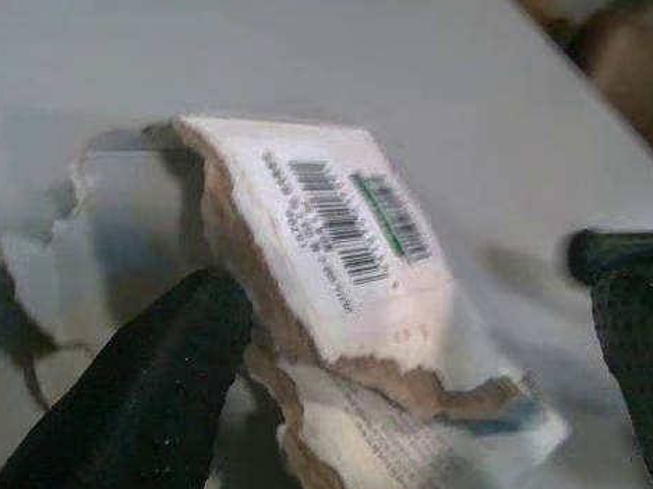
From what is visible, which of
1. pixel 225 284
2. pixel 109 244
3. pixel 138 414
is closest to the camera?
pixel 138 414

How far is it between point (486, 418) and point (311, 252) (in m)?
0.06

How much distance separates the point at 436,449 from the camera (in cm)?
12.3

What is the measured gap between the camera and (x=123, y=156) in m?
0.15

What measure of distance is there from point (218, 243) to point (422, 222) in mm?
61

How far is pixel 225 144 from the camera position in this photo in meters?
0.13

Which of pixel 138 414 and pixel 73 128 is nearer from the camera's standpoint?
pixel 138 414

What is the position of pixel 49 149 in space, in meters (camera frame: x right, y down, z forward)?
(-0.065, -0.022, 0.139)

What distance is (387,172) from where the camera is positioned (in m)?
0.17

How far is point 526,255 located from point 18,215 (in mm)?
199

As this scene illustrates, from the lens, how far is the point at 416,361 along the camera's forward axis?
5.20 inches

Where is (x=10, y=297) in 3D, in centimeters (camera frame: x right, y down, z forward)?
(-5.9, 1.0, 11.1)

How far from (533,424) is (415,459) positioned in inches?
1.74

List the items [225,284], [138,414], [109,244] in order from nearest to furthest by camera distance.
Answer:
1. [138,414]
2. [225,284]
3. [109,244]

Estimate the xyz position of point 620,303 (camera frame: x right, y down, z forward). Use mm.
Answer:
(48, 10, 90)

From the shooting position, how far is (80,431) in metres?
0.06

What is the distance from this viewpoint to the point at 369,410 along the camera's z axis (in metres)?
0.12

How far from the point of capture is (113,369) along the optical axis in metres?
0.07

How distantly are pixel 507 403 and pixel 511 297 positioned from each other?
3.33 inches

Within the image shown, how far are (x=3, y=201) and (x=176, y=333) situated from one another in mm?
68

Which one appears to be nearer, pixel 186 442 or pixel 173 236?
pixel 186 442

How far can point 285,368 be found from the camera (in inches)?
4.53

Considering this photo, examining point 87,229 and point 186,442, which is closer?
point 186,442
